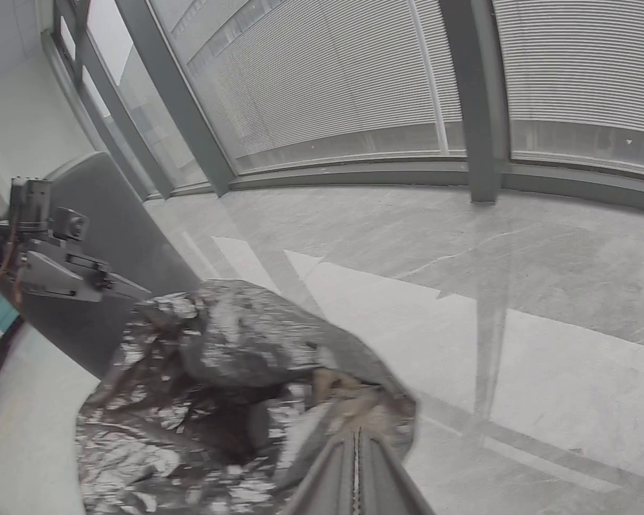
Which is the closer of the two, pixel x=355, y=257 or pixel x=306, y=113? pixel x=355, y=257
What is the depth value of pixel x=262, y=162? 139.3 centimeters
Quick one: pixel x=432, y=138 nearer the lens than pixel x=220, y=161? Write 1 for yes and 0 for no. 1
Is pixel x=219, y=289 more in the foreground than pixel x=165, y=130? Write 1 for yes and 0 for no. 1
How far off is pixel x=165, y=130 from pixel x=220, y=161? 81.1 centimeters
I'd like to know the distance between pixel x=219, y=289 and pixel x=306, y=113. 95.9 centimeters
